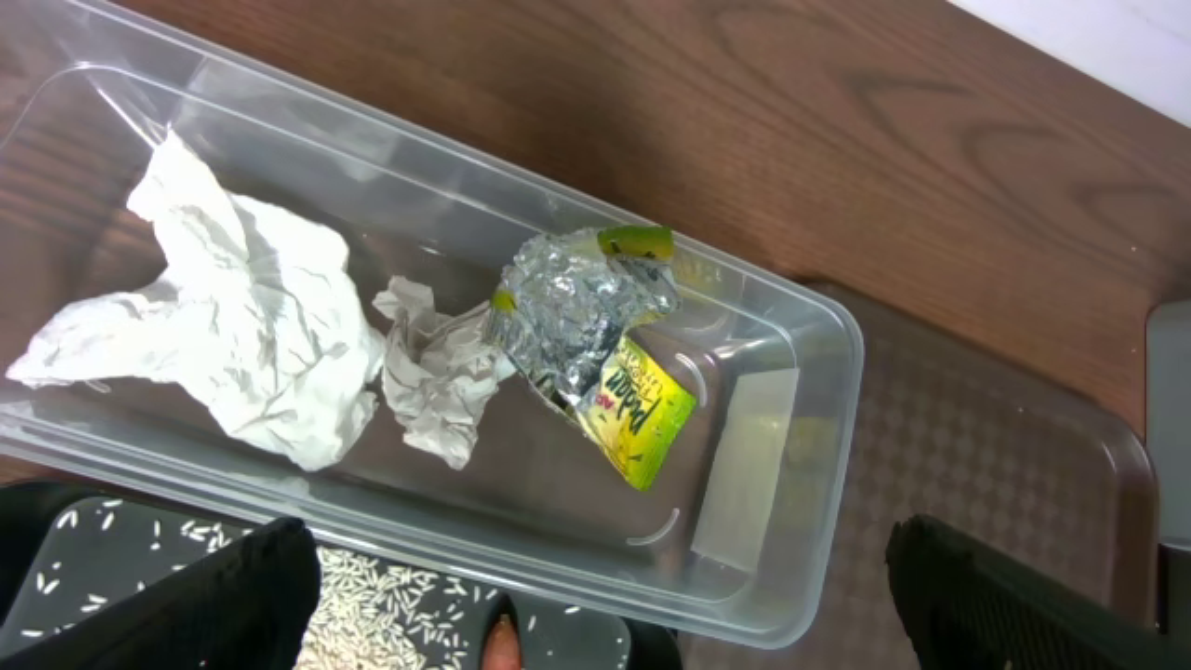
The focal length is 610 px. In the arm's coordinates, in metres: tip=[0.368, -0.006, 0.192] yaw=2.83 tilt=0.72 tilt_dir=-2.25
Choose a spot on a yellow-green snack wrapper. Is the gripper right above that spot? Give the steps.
Yellow-green snack wrapper: pixel (635, 404)
Going straight down, the gripper lands at: (468, 489)
Offset right in the picture ≈ 0.076 m
Offset up in the picture ≈ 0.041 m
Picture right, in the arm's axes = (cos(yaw), sin(yaw)) = (cos(2.83), sin(2.83)) = (-0.952, 0.307)
Picture up, in the arm's axes = (-sin(yaw), cos(yaw)) = (-0.307, -0.952)
Move = offset right · picture right + offset up · picture up = 0.076 · (-0.952, 0.307) + 0.041 · (-0.307, -0.952) = (-0.085, -0.016) m
New position = tip + move = (0.368, -0.006) + (-0.085, -0.016) = (0.283, -0.022) m
Length of the move = √((-0.085)² + (-0.016)²) = 0.086 m
Lined up (within 0.02 m)? 0.086 ≥ 0.02, so no
